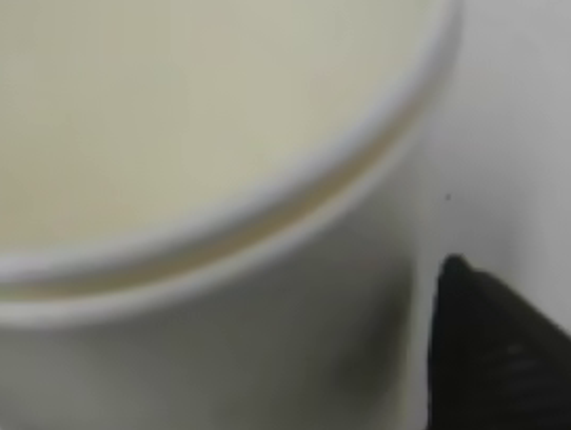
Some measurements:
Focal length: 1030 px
1. Is the surface at (142, 100) farther from the camera than the surface at (199, 323), or is it the other way around? Reply in plain English.
Seen from the camera, of the surface at (142, 100) and the surface at (199, 323) the further one is the surface at (142, 100).
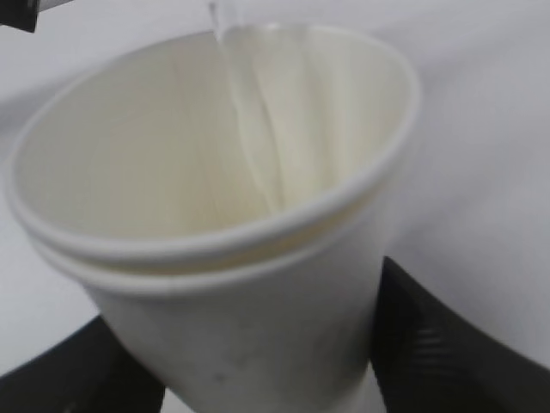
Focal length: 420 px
2. Is the surface at (411, 349) farther from the camera than the surface at (524, 298), or is it the other way around? Reply in plain English.
Seen from the camera, of the surface at (411, 349) and the surface at (524, 298) the further one is the surface at (524, 298).
